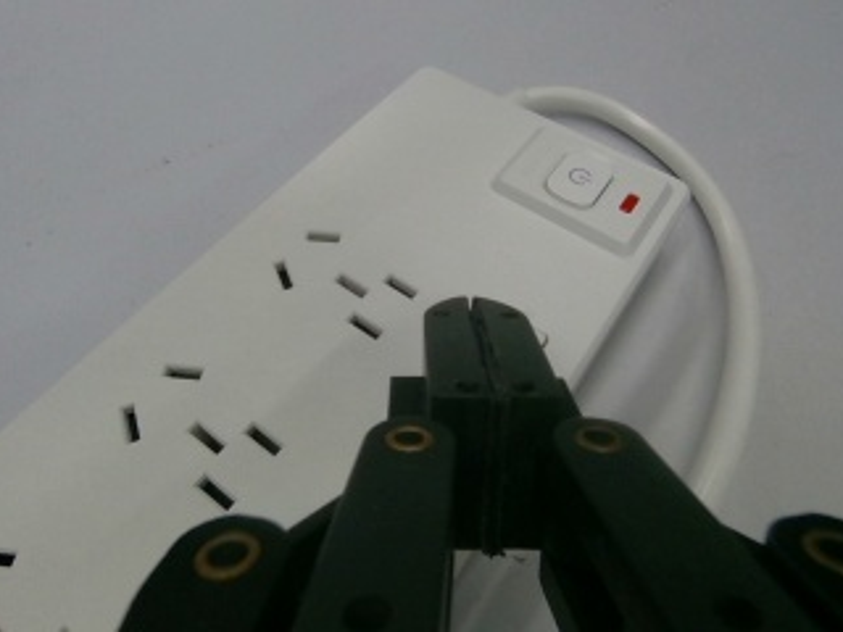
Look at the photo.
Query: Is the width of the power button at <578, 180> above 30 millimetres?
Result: no
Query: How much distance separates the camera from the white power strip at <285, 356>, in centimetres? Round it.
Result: 12 centimetres
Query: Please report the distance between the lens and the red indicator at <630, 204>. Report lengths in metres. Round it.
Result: 0.14 metres
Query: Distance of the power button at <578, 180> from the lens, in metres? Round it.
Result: 0.14 metres
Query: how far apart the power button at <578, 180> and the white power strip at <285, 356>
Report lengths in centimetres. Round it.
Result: 8 centimetres
